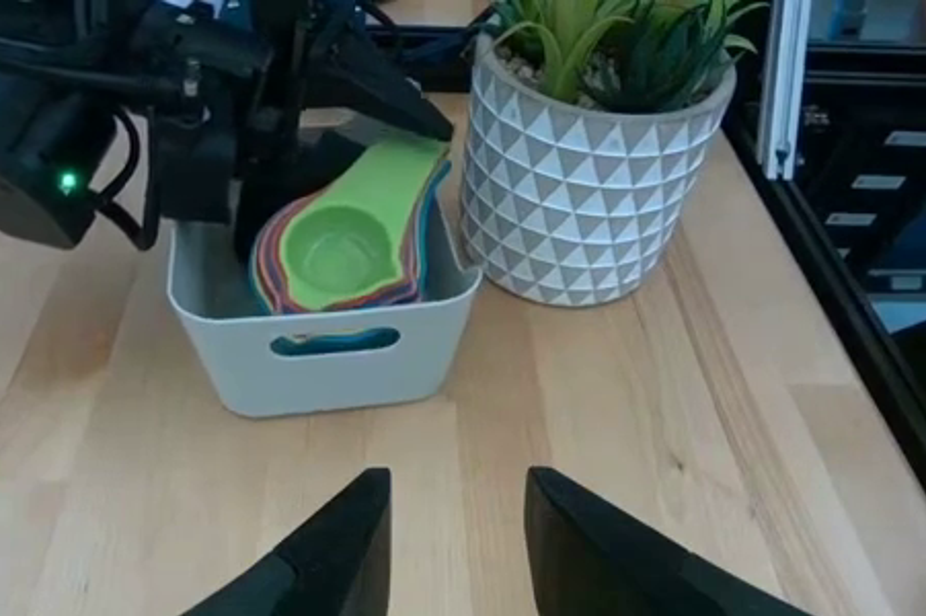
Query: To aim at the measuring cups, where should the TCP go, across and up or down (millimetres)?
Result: Correction is 37mm left and 3mm up.
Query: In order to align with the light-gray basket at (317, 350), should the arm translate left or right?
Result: Pretty sure it's left.
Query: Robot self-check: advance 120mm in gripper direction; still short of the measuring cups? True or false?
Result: True
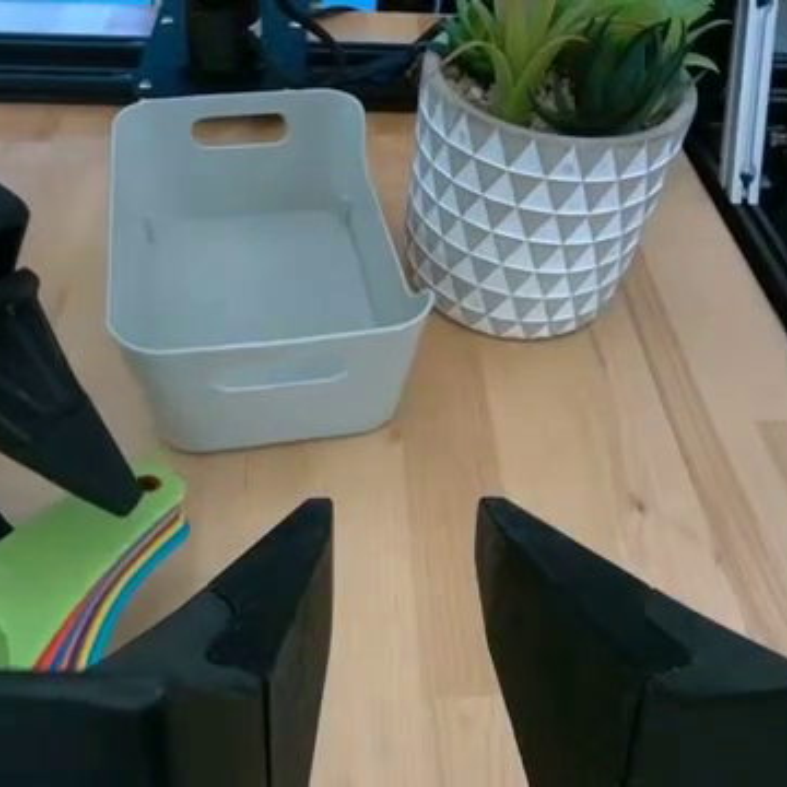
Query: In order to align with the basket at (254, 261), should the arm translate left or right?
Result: Pretty sure it's left.
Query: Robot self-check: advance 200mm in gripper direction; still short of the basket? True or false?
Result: True
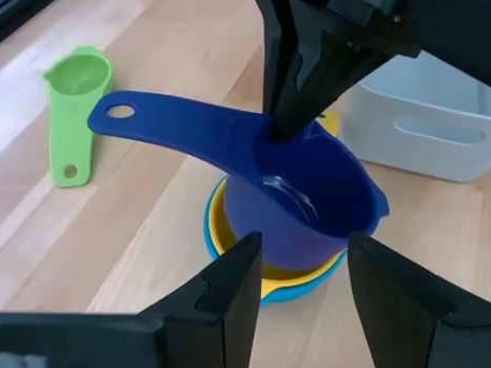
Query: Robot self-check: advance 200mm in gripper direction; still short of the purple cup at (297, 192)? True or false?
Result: False
